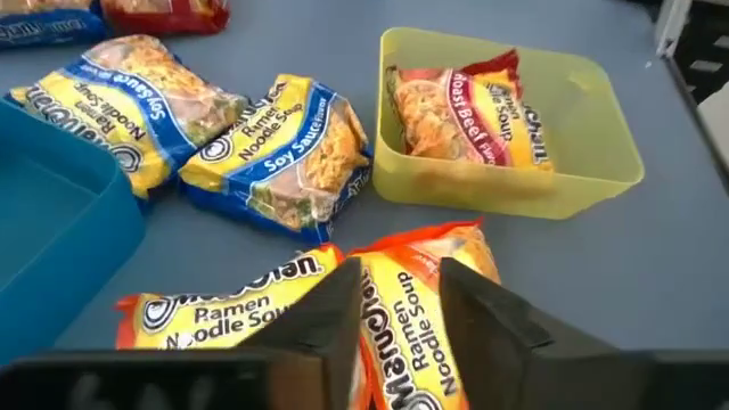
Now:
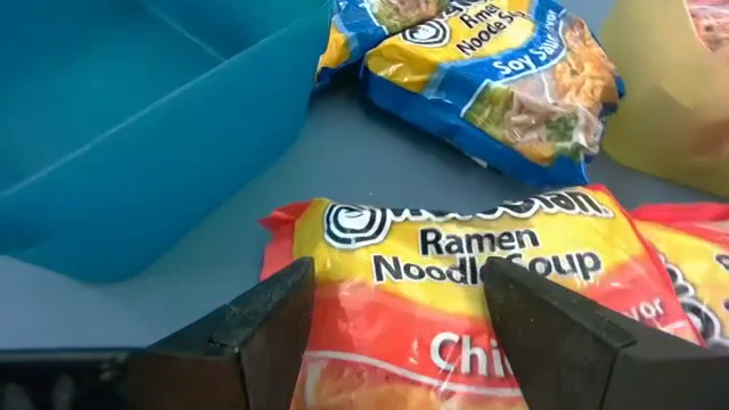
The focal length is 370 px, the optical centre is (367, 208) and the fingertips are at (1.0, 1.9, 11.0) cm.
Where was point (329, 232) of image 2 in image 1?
[144, 323]
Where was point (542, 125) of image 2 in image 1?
[293, 206]
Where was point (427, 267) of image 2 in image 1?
[196, 331]
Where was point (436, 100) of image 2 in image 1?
[231, 196]
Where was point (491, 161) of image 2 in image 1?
[273, 231]
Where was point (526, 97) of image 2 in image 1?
[277, 191]
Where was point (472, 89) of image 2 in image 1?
[247, 188]
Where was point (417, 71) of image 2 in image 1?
[212, 180]
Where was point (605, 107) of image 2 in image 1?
[357, 171]
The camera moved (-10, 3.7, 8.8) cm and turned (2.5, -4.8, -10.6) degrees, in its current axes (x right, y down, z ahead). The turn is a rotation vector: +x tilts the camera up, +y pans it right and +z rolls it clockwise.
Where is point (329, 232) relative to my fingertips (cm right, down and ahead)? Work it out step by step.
Match in image 1: (144, 323)
Lens distortion: small
With the camera's turn undone = (144, 323) rotated by (-2.5, 4.8, 10.6) degrees = (164, 296)
Parallax in x = 164 - 329 = -165 px
Pixels from centre = 164 - 367 = -203 px
Depth = (focal length · move right - pixels from centre · move ahead) / parallax = (370 · (-10) - (-203) · 8.8) / (-165) = (-3700 - (-1786.4)) / (-165) = -1913.6 / (-165) = 11.6 cm
Right of the camera = (x - centre x) · depth / focal length = (329 - 367) · 11.6 / 370 = -1.2 cm
Down from the camera = (y - centre y) · depth / focal length = (232 - 208) · 11.6 / 370 = 0.8 cm
Offset = (right, down, depth) - fingertips = (-1.2, 0.8, 11.6) - (1.0, 1.9, 11.0) = (-2.2, -1.1, 0.6) cm
Between the fingers? maybe
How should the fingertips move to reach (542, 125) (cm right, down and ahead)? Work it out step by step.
Match in image 1: (293, 206)
Lens distortion: small
With the camera's turn undone = (293, 206) rotated by (-2.5, 4.8, 10.6) degrees = (325, 211)
Parallax in x = 325 - 542 = -217 px
Pixels from centre = 325 - 367 = -42 px
Depth = (focal length · move right - pixels from centre · move ahead) / parallax = (370 · (-10) - (-42) · 8.8) / (-217) = (-3700 - (-369.6)) / (-217) = -3330.4 / (-217) = 15.3 cm
Right of the camera = (x - centre x) · depth / focal length = (542 - 367) · 15.3 / 370 = 7.2 cm
Down from the camera = (y - centre y) · depth / focal length = (125 - 208) · 15.3 / 370 = -3.4 cm
Offset = (right, down, depth) - fingertips = (7.2, -3.4, 15.3) - (1.0, 1.9, 11.0) = (6.2, -5.3, 4.3) cm
Between the fingers? no
